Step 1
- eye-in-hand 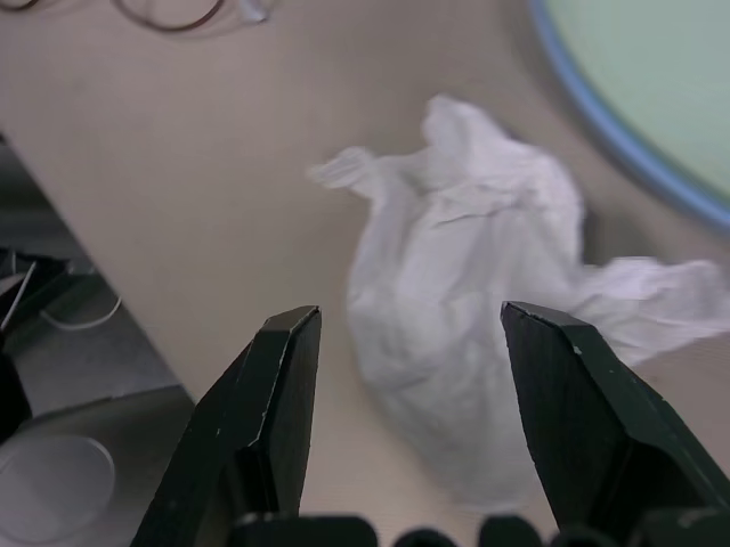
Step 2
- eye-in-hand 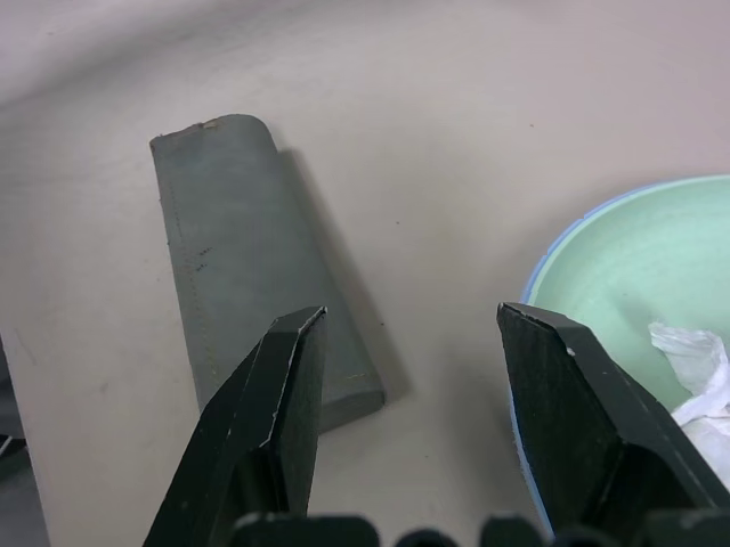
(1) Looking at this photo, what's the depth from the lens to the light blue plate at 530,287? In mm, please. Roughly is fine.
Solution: approximately 117 mm
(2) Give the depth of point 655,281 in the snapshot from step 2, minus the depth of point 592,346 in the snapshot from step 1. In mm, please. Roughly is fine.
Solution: 71 mm
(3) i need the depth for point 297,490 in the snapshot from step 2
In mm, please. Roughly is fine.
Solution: approximately 64 mm
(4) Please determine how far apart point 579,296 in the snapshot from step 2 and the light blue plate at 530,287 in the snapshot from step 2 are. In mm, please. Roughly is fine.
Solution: approximately 27 mm
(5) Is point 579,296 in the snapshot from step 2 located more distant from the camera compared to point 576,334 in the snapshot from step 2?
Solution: yes
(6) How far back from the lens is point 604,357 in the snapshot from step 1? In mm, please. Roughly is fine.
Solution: approximately 66 mm
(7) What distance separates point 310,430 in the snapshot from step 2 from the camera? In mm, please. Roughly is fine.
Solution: approximately 71 mm
